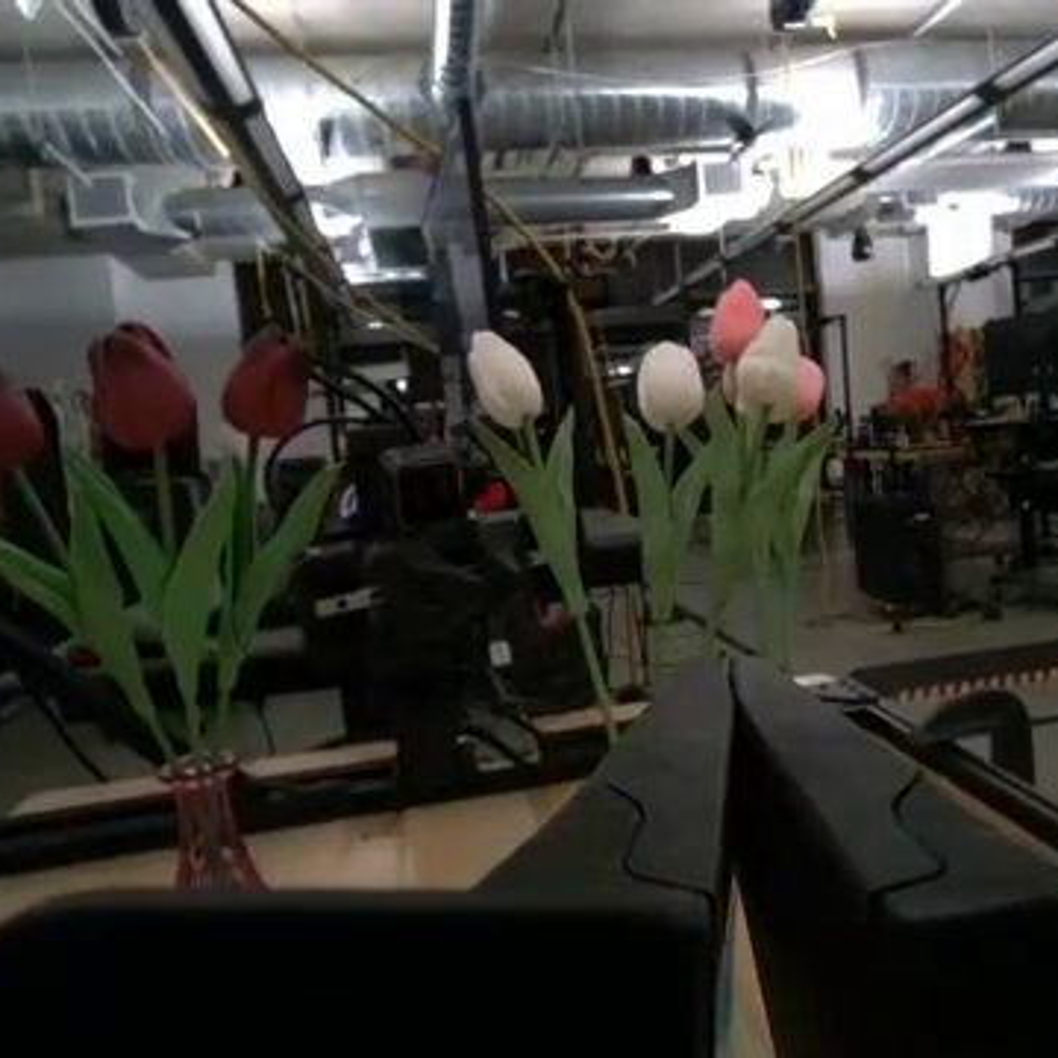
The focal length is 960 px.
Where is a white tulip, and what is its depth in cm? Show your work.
Pixel: (668, 368)
Edges: (671, 342), (671, 430)
Span in pixels = 430 - 342 = 88 px
True span ≈ 4.5 cm
Distance from the camera = focal length × true span / span in pixels = 960 × 4.5 / 88 = 49.1 cm
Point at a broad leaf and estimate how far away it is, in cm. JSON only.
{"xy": [39, 583], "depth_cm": 40.0}
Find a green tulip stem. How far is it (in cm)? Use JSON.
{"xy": [166, 495], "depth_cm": 37.1}
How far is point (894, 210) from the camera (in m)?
5.482
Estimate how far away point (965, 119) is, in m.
4.021
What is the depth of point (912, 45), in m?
4.632
